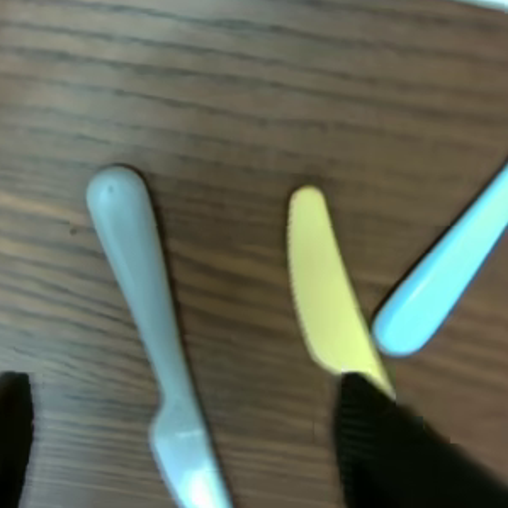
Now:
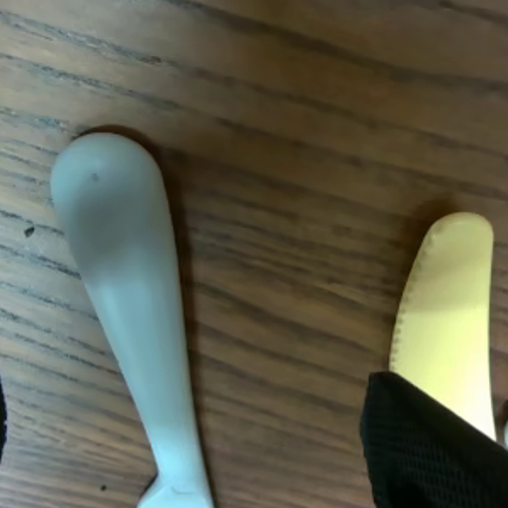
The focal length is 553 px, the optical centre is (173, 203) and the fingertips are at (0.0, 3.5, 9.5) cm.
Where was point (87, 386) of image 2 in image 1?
[112, 336]
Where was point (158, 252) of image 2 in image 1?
[149, 239]
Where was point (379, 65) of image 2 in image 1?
[250, 117]
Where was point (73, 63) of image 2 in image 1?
[95, 133]
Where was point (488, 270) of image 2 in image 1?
[332, 235]
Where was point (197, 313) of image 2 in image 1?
[175, 274]
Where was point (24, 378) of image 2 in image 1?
[71, 335]
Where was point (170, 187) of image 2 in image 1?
[152, 195]
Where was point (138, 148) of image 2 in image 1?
[133, 174]
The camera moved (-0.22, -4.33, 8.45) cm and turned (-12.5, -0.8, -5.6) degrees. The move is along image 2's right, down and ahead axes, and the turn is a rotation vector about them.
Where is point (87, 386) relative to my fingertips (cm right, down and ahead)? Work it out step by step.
In image 1: (112, 336)
Lens distortion: small
Without the rotation = (112, 336) rotated by (12.5, 0.8, 5.6) degrees = (115, 207)
Disparity in y = 207 - 386 = -179 px
Pixels from centre = 207 - 203 = 4 px
Depth = (focal length × move down - pixels from centre × move ahead) / disparity = (553 × (-4.33) - 4 × 8.45) / (-179) = (-2394.49 - 33.8) / (-179) = -2428.29 / (-179) = 13.6 cm
Right of the camera = (x - centre x) × depth / focal length = (87 - 173) × 13.6 / 553 = -2.1 cm
Down from the camera = (y - centre y) × depth / focal length = (386 - 203) × 13.6 / 553 = 4.5 cm
From the fingertips = (right, down, depth) - fingertips = (-2.1, 4.5, 13.6) - (0.0, 3.5, 9.5) = (-2.1, 1.0, 4.1) cm
Would the fingertips close on that exact spot? no
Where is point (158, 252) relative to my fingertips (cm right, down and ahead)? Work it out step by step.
In image 1: (149, 239)
Lens distortion: small
Without the rotation = (149, 239) rotated by (12.5, 0.8, 5.6) degrees = (159, 116)
Disparity in y = 116 - 252 = -136 px
Pixels from centre = 116 - 203 = -87 px
Depth = (focal length × move down - pixels from centre × move ahead) / disparity = (553 × (-4.33) - (-87) × 8.45) / (-136) = (-2394.49 - (-735.15)) / (-136) = -1659.34 / (-136) = 12.2 cm
Right of the camera = (x - centre x) × depth / focal length = (158 - 173) × 12.2 / 553 = -0.3 cm
Down from the camera = (y - centre y) × depth / focal length = (252 - 203) × 12.2 / 553 = 1.1 cm
From the fingertips = (right, down, depth) - fingertips = (-0.3, 1.1, 12.2) - (0.0, 3.5, 9.5) = (-0.3, -2.4, 2.7) cm
Would the fingertips close on that exact spot? no
